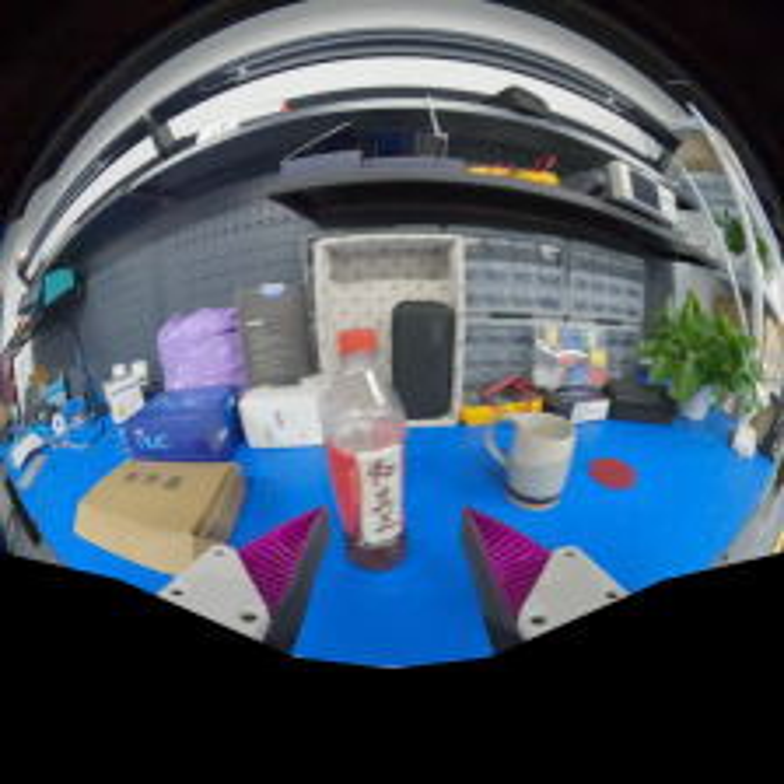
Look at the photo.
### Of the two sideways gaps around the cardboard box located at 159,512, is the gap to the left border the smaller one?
yes

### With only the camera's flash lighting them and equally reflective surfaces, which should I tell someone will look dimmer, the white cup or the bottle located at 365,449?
the white cup

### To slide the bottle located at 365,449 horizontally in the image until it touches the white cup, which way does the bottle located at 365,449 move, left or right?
right

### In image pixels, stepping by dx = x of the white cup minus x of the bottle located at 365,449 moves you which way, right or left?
right

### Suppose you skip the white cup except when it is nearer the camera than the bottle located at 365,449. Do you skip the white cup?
yes

